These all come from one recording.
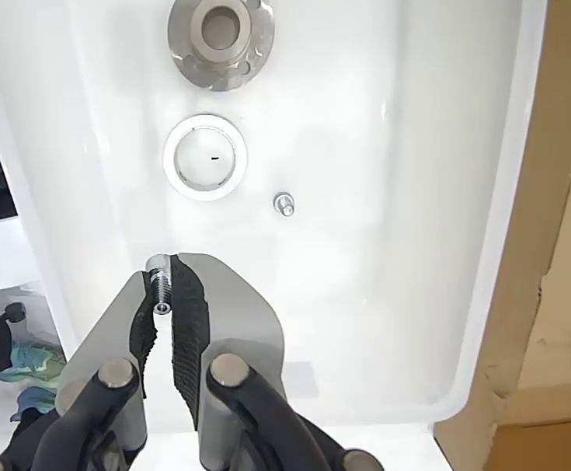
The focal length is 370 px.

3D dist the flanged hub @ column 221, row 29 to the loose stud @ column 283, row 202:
10.0 cm
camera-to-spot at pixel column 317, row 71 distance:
22.2 cm
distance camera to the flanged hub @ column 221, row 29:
18.9 cm
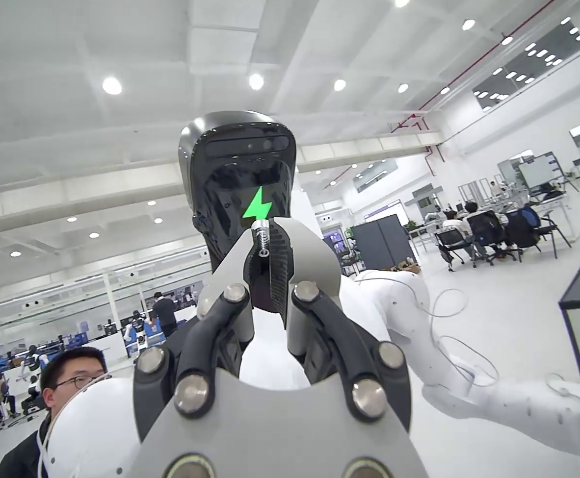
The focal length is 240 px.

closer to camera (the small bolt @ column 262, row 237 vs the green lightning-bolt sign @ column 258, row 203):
the small bolt
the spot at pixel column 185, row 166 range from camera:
29.6 cm
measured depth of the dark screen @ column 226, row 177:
30.2 cm
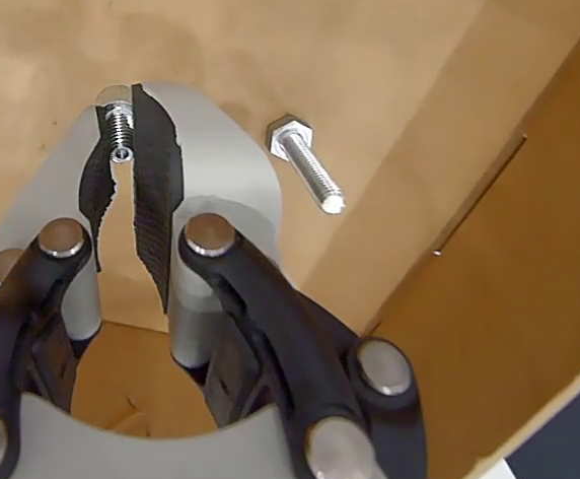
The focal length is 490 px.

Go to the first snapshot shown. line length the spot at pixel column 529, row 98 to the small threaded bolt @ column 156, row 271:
14.2 cm
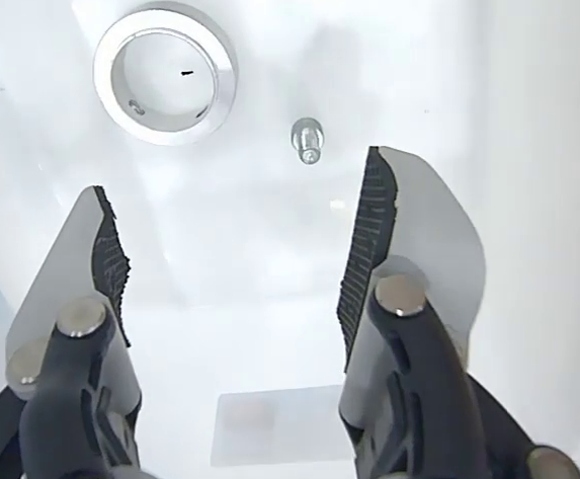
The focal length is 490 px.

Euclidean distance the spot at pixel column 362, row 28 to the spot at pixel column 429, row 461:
14.0 cm
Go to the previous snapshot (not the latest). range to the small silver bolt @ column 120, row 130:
11.6 cm
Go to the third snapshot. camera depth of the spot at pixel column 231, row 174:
9.9 cm
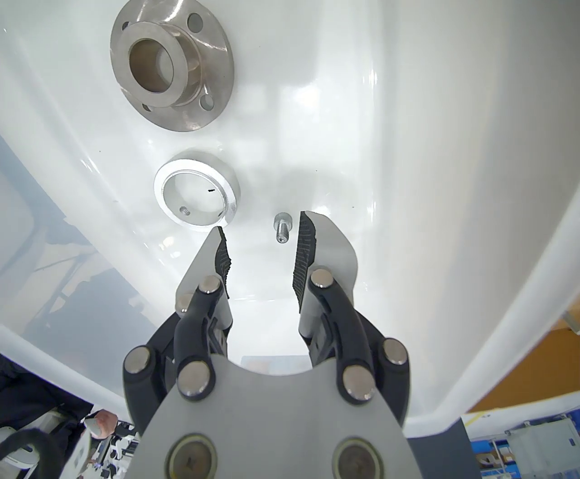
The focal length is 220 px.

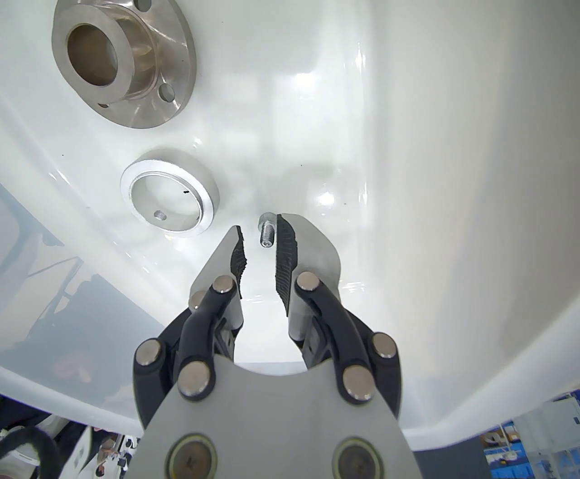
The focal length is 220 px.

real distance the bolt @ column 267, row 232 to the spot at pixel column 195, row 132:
6.2 cm
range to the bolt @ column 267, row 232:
12.6 cm
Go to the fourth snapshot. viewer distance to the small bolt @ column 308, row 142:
17.8 cm
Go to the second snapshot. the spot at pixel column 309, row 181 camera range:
723.0 cm
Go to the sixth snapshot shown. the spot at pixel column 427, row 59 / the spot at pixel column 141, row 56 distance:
10.5 cm
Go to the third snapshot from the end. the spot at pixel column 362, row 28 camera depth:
16.3 cm
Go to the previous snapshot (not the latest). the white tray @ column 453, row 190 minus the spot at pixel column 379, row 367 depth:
5.9 cm
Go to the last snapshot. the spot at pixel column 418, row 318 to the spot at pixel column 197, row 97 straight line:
24.8 cm
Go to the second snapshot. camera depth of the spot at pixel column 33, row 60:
256.2 cm
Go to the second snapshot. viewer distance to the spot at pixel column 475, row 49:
525.3 cm
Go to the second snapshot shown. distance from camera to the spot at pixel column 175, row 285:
604.2 cm
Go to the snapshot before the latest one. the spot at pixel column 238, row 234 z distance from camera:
15.9 cm
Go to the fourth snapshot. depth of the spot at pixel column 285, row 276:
23.4 cm
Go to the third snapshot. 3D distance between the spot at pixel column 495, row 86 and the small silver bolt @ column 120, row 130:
12.8 cm
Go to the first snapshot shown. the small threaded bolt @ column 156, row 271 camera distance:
12.0 cm
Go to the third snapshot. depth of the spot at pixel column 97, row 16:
12.1 cm
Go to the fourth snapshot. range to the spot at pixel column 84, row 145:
19.1 cm
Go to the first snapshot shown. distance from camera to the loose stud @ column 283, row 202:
24.0 cm
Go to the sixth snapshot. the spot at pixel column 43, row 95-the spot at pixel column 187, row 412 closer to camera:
the spot at pixel column 187, row 412
